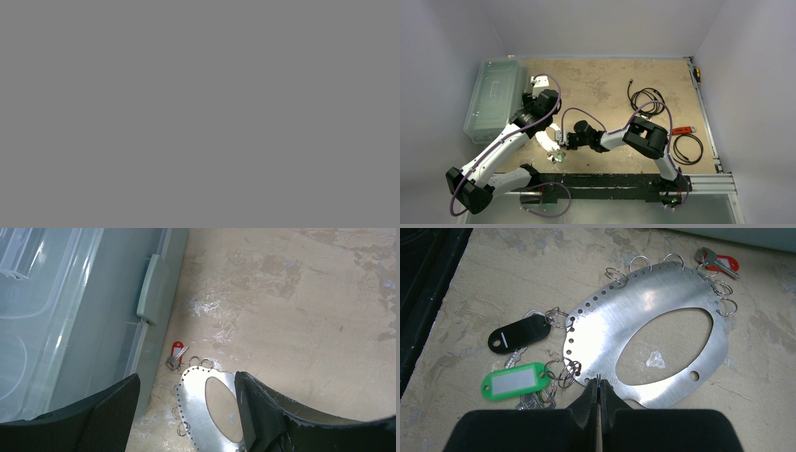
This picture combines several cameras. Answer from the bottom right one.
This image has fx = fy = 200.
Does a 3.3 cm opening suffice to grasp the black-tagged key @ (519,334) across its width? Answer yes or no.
Yes.

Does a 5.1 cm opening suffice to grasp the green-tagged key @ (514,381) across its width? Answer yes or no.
Yes.

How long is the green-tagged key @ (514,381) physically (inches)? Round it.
2 in.

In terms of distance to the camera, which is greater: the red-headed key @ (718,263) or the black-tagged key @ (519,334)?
The red-headed key.

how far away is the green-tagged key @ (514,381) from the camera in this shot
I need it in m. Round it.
0.14 m.

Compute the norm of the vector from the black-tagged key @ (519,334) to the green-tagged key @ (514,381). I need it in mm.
36 mm.

